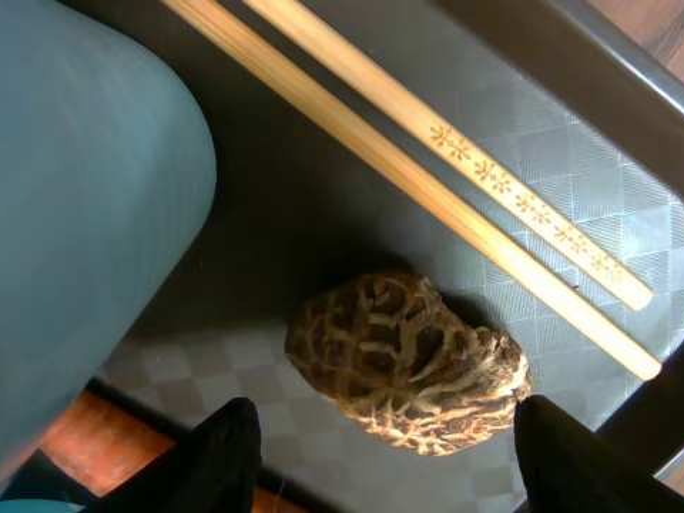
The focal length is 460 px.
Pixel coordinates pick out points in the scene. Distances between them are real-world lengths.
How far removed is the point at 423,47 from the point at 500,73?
19 millimetres

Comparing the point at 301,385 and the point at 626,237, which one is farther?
the point at 301,385

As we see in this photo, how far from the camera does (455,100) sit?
106mm

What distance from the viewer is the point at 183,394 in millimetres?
141

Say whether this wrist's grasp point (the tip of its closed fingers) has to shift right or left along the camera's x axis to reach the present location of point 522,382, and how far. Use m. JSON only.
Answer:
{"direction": "right", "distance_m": 0.035}

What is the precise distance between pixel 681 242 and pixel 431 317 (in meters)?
0.07

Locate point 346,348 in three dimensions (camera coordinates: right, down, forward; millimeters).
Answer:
(1, 21, 107)

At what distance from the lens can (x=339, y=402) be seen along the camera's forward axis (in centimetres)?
11.1

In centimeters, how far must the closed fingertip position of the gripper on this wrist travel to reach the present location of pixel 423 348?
1.9

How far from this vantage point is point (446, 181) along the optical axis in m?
0.11

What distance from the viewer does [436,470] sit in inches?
5.66

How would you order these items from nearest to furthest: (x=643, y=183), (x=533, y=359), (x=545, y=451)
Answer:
(x=545, y=451) → (x=643, y=183) → (x=533, y=359)

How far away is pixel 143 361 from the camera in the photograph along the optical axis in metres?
0.14

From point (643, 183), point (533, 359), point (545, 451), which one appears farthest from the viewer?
point (533, 359)

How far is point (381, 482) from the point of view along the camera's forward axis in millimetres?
147

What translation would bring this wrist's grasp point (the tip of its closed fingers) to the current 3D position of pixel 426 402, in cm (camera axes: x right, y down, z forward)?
(1.1, 0.0, 1.2)

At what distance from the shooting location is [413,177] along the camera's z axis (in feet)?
0.36

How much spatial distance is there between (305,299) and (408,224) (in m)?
0.04

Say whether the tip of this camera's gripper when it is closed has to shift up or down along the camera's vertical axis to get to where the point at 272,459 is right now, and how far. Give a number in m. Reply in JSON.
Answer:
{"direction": "down", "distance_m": 0.030}

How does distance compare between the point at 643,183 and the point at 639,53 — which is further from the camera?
the point at 643,183

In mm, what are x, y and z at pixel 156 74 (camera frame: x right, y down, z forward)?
(-38, -37, 99)

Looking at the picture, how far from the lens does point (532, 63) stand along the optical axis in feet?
0.33

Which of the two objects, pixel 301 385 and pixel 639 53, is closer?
pixel 639 53

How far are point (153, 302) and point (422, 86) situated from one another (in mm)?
91

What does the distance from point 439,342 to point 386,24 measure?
72 millimetres

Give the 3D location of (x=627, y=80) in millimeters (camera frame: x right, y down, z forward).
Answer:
(60, -37, 91)

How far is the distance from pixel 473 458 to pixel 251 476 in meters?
0.08
